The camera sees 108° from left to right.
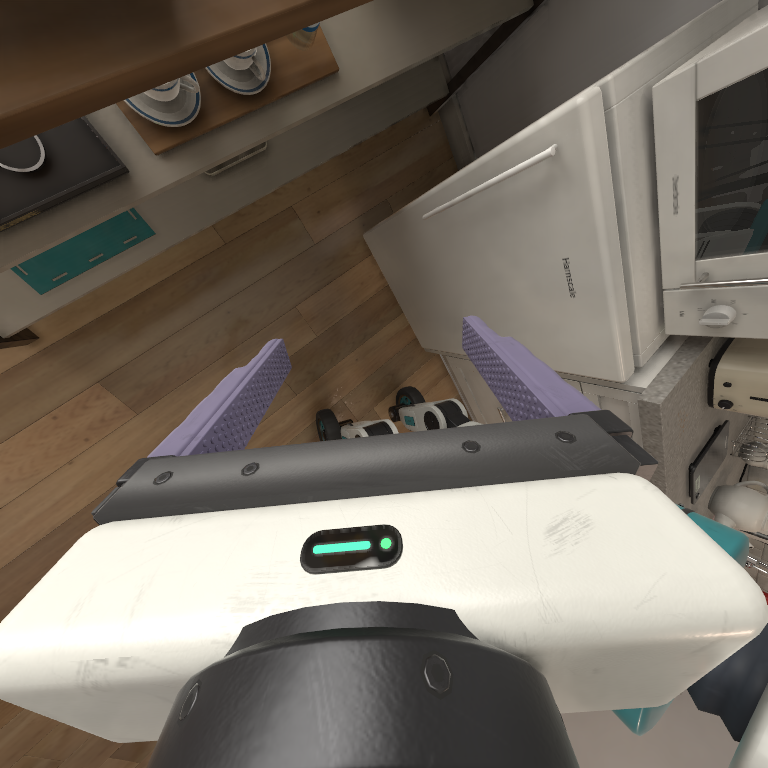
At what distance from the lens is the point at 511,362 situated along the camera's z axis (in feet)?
0.43

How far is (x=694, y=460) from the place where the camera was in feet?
2.52

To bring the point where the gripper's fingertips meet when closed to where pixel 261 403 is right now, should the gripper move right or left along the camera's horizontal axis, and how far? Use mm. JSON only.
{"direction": "left", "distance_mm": 62}

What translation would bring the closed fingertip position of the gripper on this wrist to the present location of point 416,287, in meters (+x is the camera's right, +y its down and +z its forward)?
(0.127, -0.325, 0.824)

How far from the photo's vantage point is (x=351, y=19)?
0.56 m

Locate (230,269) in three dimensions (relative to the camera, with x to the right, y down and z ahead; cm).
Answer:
(-52.3, -39.0, 95.3)

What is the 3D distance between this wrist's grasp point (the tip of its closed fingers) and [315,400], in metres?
1.03

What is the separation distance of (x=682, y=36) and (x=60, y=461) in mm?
1735

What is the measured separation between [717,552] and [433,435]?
0.175ft

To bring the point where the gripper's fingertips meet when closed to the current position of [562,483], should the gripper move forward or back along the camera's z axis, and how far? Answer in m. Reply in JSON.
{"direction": "back", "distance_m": 0.146}

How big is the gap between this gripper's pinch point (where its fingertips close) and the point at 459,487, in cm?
15.3

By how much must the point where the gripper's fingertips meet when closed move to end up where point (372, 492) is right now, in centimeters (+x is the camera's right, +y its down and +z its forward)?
(0.5, 5.5, -14.1)

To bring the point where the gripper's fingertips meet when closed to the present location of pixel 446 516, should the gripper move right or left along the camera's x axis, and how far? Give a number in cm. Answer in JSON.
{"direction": "right", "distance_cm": 2.0}

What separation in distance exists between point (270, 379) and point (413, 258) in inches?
34.70

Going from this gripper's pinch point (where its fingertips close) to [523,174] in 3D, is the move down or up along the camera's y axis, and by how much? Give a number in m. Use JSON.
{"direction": "up", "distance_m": 0.357}

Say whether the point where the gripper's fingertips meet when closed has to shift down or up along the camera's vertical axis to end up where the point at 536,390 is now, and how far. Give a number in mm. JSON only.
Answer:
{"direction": "down", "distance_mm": 33}

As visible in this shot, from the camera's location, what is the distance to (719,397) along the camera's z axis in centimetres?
67.9

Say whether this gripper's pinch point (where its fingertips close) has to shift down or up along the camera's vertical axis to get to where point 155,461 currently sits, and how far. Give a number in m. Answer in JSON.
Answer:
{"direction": "down", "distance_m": 0.053}

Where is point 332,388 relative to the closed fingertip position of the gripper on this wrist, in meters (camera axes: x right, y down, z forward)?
(-0.216, 0.050, 1.006)

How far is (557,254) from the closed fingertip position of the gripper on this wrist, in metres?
0.56
